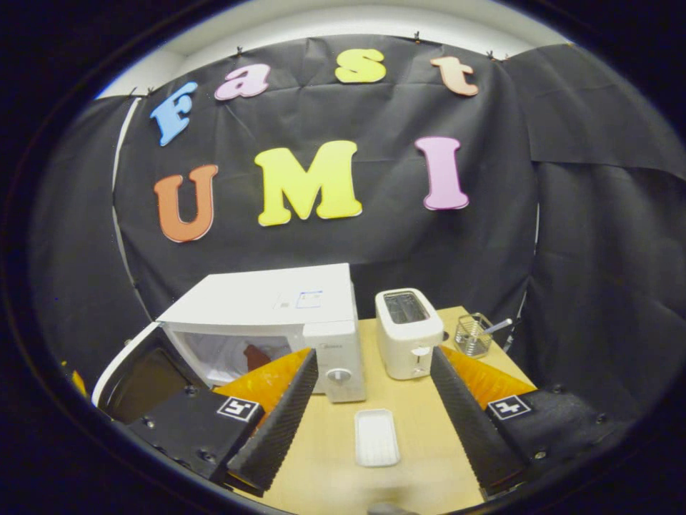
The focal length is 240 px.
So how far away from us is the small white tray at [376, 436] in this picture?
=> 11.4 inches
Identify the one closer to the camera: pixel [273, 408] or the white toaster at [407, 332].
=> pixel [273, 408]
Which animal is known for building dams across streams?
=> The beaver.
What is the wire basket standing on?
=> The wire basket is standing on the table.
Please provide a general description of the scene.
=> The photo shows a light-coloured table with kitchen appliances, set in front of black curtains decorated with large colourful letters. Two dark gripper fingers with orange parts extend into the view from the lower left and right.
Pixel [333, 198] and pixel [355, 403]: which one is nearer to the camera?
=> pixel [355, 403]
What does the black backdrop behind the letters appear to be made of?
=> Fabric or a similar sheet material.
